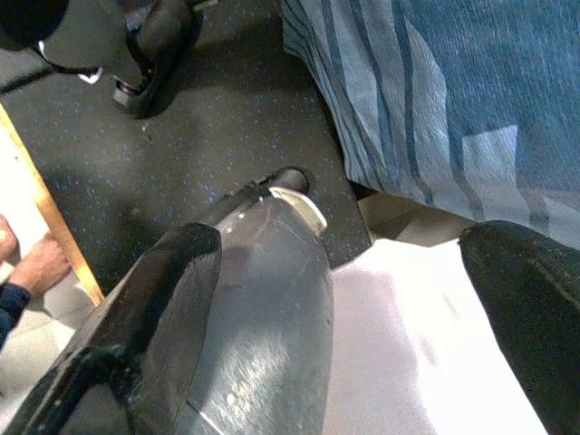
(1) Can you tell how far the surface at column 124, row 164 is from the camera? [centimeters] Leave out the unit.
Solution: 61.7
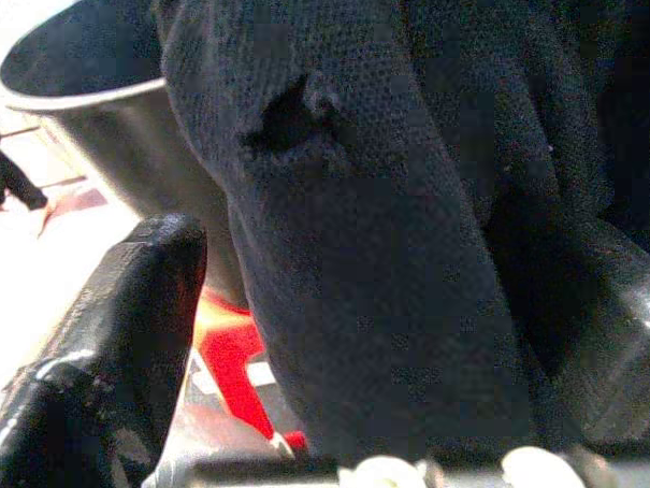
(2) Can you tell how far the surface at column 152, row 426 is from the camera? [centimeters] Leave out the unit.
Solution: 6.4
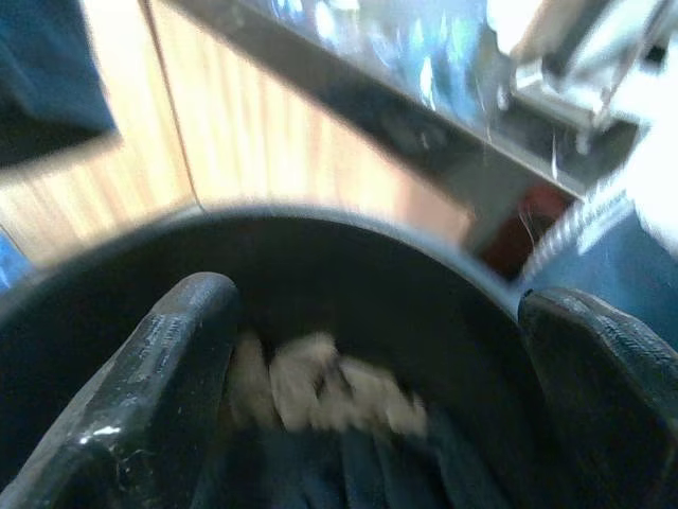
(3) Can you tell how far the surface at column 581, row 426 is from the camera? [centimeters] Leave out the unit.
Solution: 7.8
